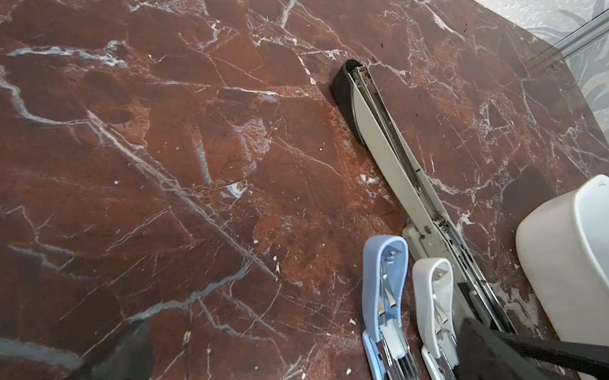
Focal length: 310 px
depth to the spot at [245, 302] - 181 millimeters
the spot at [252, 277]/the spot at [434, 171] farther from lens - The spot at [434, 171]
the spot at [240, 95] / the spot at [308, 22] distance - 119 millimeters
